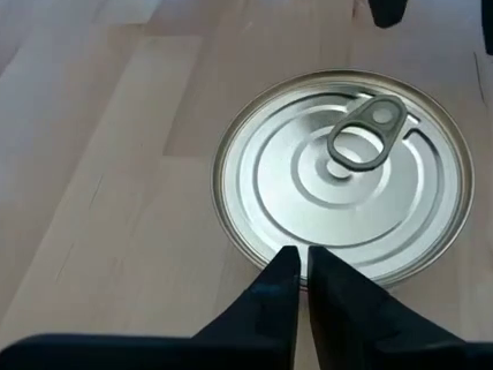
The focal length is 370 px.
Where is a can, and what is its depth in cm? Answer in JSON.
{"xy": [344, 174], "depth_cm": 11.3}
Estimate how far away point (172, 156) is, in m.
0.18
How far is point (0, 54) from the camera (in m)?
0.24
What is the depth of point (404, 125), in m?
0.12
